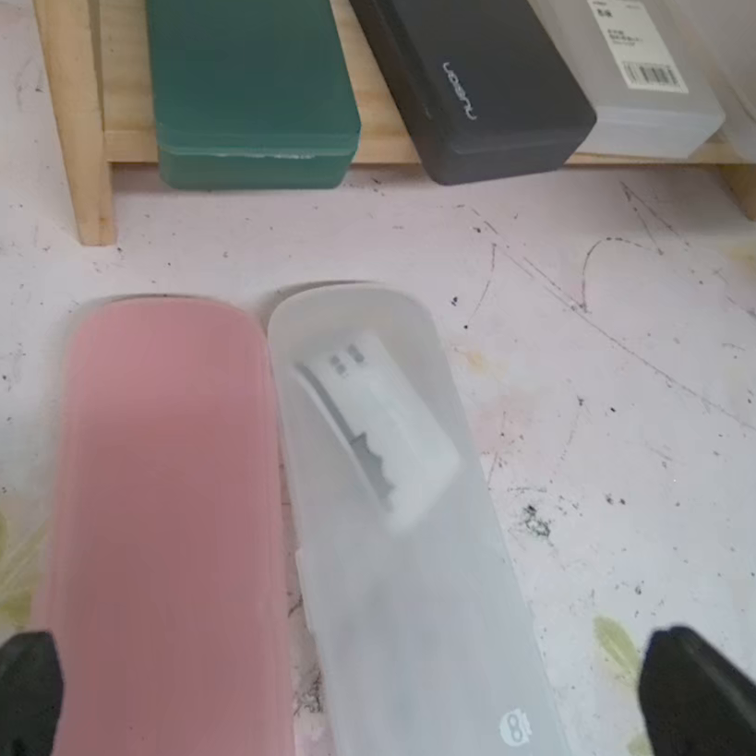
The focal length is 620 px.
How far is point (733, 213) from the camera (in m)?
0.389
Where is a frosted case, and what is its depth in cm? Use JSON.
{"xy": [439, 703], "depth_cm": 21.8}
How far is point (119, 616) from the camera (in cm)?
19.4
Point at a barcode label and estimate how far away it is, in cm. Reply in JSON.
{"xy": [630, 34], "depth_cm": 27.9}
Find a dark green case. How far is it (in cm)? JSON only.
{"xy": [255, 103], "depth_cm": 20.6}
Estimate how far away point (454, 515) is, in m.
0.251
